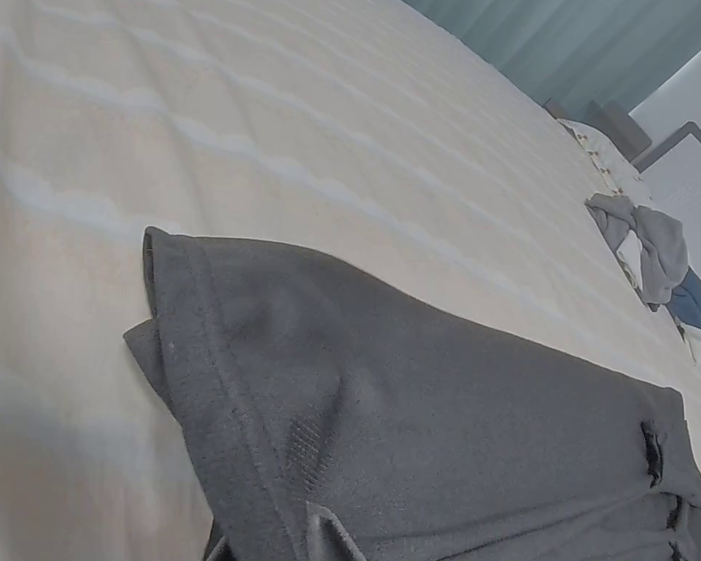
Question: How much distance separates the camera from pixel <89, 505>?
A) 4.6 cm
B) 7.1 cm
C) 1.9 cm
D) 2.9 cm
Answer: B) 7.1 cm

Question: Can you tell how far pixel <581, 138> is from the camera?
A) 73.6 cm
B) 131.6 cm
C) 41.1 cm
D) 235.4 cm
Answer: B) 131.6 cm

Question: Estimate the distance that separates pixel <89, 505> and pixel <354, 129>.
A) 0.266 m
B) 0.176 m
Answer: A) 0.266 m

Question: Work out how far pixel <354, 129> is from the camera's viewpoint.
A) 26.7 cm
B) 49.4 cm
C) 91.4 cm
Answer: A) 26.7 cm

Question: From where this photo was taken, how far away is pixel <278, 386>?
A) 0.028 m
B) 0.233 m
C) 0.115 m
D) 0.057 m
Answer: C) 0.115 m

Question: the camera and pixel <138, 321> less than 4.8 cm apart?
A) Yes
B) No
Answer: B) No

